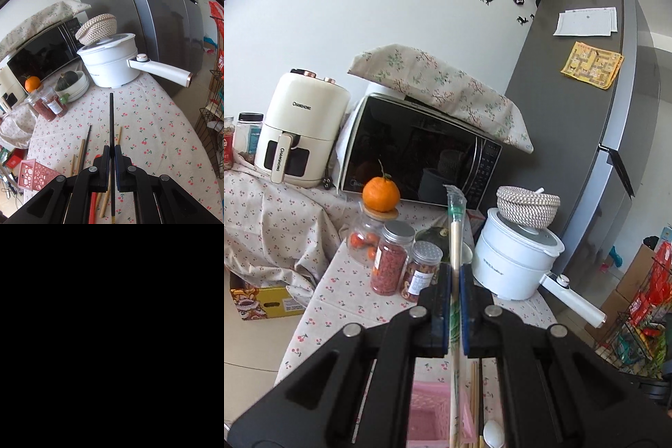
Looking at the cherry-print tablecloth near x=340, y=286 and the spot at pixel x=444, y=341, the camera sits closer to the spot at pixel x=444, y=341.
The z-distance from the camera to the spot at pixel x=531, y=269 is 47.2 cm.
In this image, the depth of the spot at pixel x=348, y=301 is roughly 34.2 cm.
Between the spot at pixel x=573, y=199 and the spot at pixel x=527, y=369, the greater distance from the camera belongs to the spot at pixel x=573, y=199.
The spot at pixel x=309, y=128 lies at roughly 40.2 cm from the camera.
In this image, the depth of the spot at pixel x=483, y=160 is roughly 63.2 cm.
